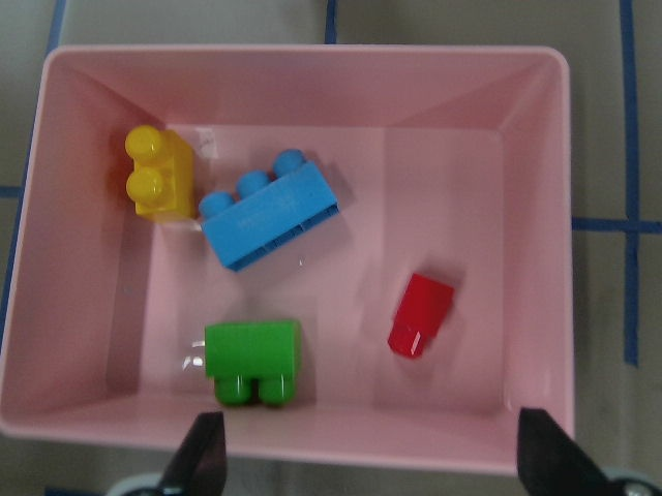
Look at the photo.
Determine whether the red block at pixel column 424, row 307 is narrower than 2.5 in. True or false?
true
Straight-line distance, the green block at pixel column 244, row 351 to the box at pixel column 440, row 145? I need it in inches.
They're about 8.8 in apart.
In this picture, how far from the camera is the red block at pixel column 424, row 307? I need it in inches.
14.6 in from the camera.
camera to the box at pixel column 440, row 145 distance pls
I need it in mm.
Roughly 391 mm from the viewpoint.
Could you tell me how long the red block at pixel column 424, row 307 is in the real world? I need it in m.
Around 0.061 m, longest side.
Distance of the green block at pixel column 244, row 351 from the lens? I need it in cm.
Roughly 35.5 cm.
